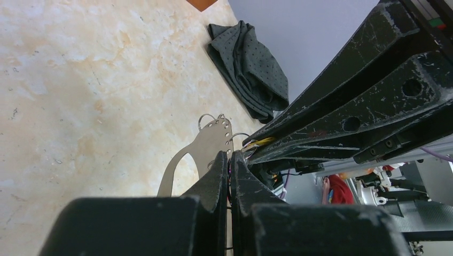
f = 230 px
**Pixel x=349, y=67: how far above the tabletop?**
9.4 inches

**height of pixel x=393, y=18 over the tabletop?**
10.3 inches

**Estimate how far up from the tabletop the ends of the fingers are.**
6.2 inches

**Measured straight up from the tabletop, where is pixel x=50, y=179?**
0.0 inches

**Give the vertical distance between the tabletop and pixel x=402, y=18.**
10.4 inches

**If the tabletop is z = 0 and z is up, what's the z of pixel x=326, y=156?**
8.0 inches

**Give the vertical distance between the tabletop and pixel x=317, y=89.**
8.6 inches

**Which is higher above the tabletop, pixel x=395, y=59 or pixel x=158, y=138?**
pixel x=395, y=59

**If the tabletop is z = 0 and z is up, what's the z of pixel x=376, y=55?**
9.9 inches

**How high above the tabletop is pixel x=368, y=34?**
9.9 inches

